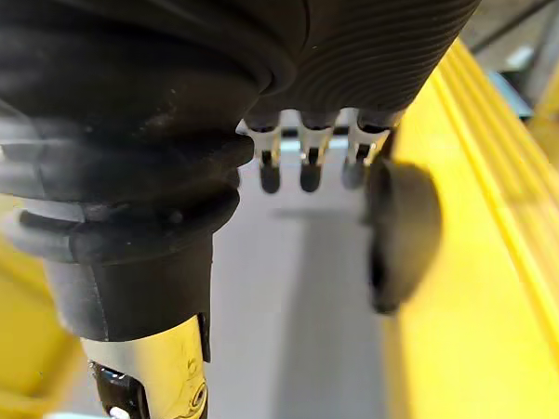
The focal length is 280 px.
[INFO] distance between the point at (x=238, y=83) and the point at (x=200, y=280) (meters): 0.049
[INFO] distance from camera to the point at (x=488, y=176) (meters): 0.235
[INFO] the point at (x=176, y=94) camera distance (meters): 0.052
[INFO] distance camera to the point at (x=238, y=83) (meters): 0.061
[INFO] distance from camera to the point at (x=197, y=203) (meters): 0.065
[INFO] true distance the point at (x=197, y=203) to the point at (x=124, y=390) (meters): 0.053
